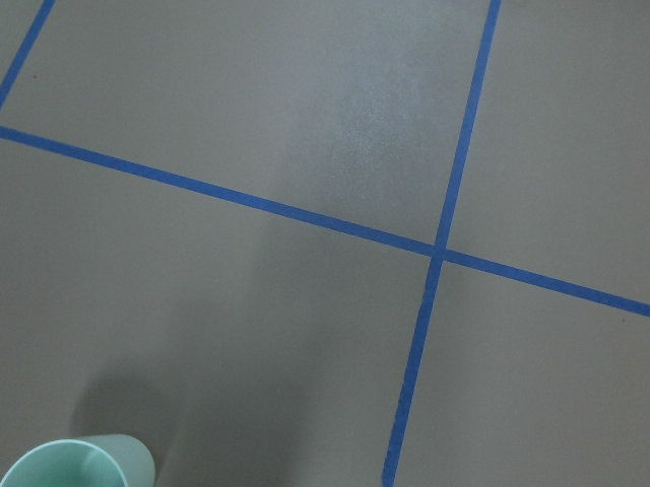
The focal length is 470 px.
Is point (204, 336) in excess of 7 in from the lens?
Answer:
Yes.
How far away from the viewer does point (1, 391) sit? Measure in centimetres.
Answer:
The camera is 35.2 cm from point (1, 391).
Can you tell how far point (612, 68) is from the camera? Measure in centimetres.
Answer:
It's 44.1 cm away.
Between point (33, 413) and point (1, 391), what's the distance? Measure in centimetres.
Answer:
Estimated: 3.0 cm.
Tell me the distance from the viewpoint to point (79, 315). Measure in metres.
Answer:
That's 0.367 m.
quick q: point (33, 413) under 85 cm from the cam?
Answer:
Yes.
